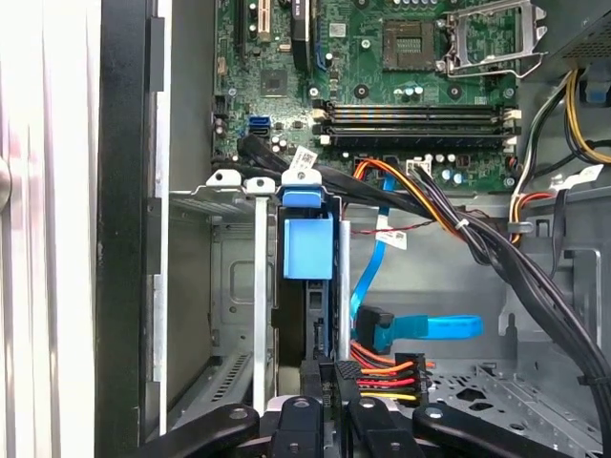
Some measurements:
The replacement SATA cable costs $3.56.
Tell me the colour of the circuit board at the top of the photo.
The circuit board is green.
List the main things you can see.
Computer case, circuit board, cables, memory slots, drive bay, gripper
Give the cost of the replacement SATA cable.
The replacement SATA cable costs $3.56.
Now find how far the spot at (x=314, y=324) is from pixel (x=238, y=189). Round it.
7 cm.
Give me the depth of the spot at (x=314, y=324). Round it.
17 cm.
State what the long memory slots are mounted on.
The memory slots are mounted on the circuit board.
